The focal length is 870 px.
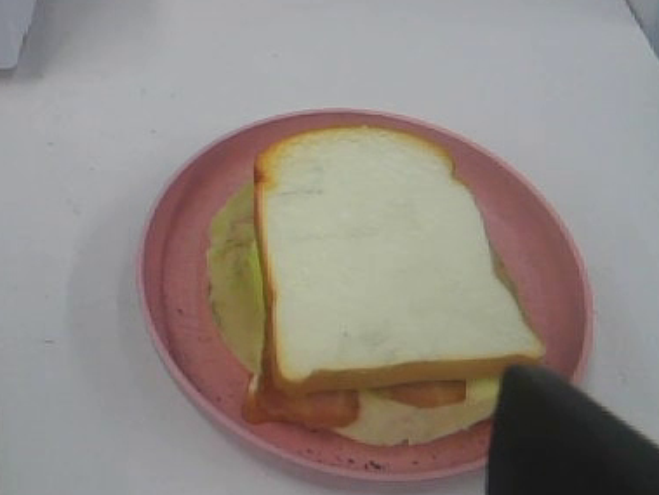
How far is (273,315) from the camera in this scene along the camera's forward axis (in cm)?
36.4

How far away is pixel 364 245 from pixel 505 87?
0.672 ft

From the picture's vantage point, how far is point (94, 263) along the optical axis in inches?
16.93

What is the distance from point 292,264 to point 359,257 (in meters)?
0.030

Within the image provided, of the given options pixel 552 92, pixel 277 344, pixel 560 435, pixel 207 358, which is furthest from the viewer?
pixel 552 92

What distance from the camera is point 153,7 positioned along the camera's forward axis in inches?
22.09

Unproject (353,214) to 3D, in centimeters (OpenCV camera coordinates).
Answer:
(1.1, -1.5, 40.0)

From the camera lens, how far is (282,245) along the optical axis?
0.384 m

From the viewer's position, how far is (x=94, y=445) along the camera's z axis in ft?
1.221

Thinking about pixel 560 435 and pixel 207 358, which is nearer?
pixel 560 435

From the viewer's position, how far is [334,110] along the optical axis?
1.545 ft

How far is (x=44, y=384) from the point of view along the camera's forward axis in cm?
38.7

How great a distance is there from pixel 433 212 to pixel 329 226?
0.164 ft

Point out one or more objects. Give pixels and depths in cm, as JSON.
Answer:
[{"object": "plate", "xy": [188, 257], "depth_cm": 42.8}]

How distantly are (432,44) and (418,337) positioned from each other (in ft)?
0.857

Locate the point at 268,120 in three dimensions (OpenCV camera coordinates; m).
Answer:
(-0.032, -0.068, 0.462)

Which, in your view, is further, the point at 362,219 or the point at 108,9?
the point at 108,9

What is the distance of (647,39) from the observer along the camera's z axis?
1.962 feet
